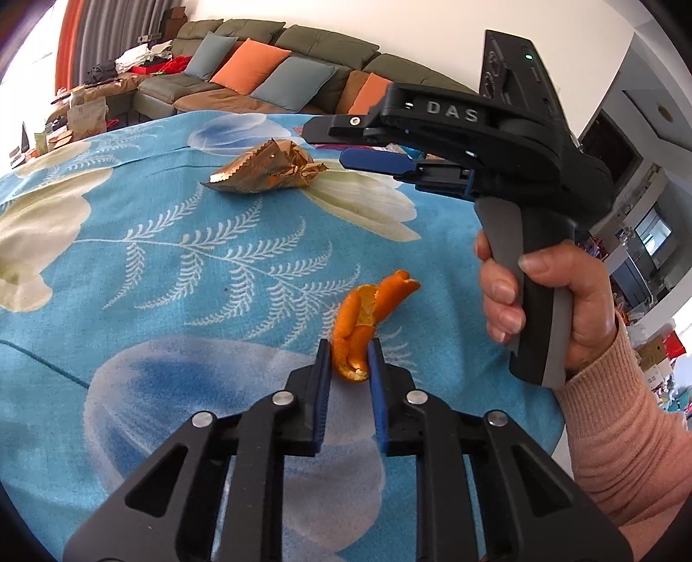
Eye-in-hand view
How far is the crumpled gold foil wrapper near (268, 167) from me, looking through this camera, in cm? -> It's about 16.2 cm away.
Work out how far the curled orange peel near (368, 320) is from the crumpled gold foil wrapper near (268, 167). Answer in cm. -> About 11.9 cm, straight-line.
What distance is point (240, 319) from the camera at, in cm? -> I'd estimate 11.6 cm.
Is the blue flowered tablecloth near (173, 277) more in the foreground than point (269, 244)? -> yes
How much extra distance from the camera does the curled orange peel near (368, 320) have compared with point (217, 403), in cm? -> Depth difference is 4.5 cm.
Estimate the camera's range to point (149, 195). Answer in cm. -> 13.8 cm.
